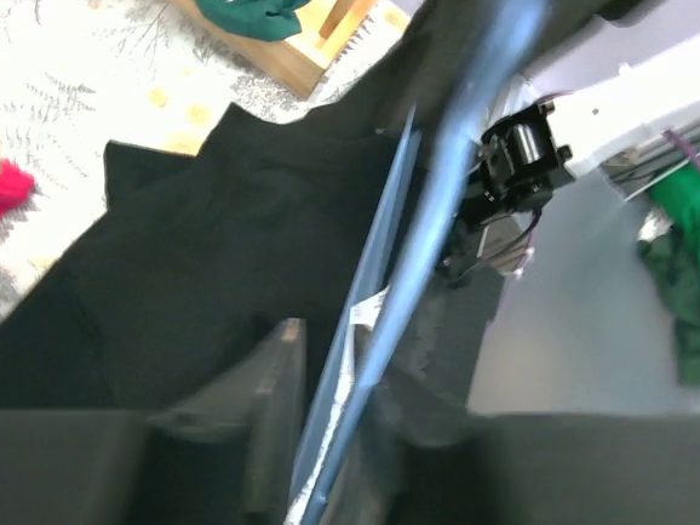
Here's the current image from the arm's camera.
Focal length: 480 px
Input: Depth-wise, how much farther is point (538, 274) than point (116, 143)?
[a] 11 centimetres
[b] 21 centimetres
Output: [b] 21 centimetres
